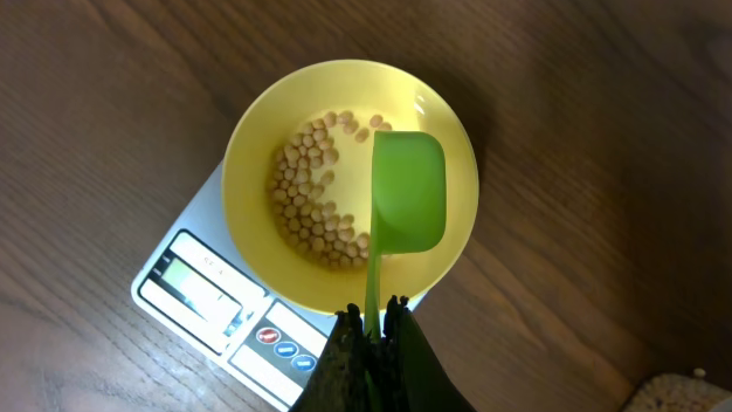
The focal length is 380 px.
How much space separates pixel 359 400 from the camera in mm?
62

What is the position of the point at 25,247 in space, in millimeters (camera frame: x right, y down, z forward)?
(-229, 28, 250)

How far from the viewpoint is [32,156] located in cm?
24.9

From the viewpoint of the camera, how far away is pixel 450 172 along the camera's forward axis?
0.639 feet

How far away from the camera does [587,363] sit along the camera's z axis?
0.890 ft

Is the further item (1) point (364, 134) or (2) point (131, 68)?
(2) point (131, 68)

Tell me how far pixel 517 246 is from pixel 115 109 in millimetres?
290

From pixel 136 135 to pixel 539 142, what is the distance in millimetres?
277

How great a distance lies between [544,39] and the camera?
0.867 ft

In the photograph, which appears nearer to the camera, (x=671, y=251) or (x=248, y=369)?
(x=248, y=369)

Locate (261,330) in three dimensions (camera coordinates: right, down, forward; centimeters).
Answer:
(-6.7, 7.9, 24.1)

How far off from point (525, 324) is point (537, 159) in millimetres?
117

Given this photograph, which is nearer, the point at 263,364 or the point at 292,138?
the point at 292,138

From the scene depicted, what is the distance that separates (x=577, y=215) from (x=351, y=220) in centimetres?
16.6

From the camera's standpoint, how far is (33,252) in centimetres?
25.1

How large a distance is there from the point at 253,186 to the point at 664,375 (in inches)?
12.28

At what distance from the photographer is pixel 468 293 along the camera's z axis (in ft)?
0.872

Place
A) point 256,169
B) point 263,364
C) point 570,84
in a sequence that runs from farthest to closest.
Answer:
point 570,84 → point 263,364 → point 256,169

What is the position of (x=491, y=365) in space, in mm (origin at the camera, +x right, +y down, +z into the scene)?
(89, 113, 268)

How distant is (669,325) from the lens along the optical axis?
0.274m

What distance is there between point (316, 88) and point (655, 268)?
26.9cm

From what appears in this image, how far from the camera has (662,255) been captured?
0.272m

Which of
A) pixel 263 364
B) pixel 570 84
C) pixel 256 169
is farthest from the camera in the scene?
pixel 570 84
